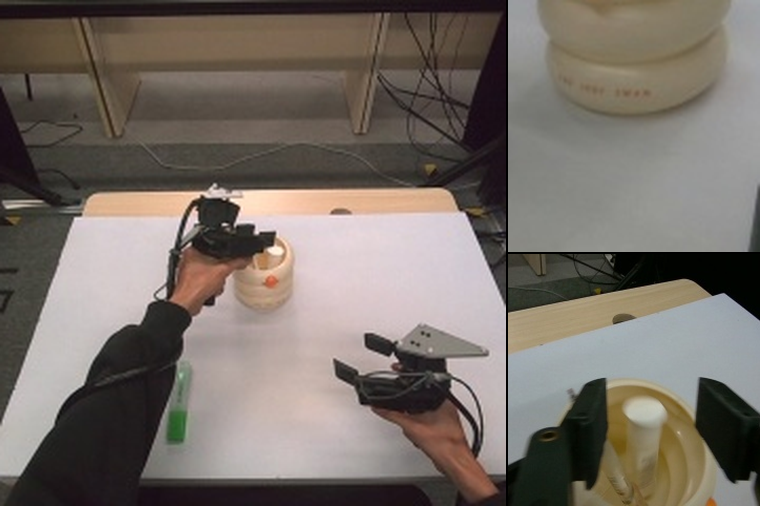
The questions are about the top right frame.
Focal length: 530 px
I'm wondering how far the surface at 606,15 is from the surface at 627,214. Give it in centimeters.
Straight line: 9.4 centimeters.
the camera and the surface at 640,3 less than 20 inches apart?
yes
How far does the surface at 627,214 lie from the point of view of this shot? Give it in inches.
Roughly 9.4 inches.
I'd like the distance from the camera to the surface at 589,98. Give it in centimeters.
29.0 centimeters.
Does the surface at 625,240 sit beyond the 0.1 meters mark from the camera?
yes
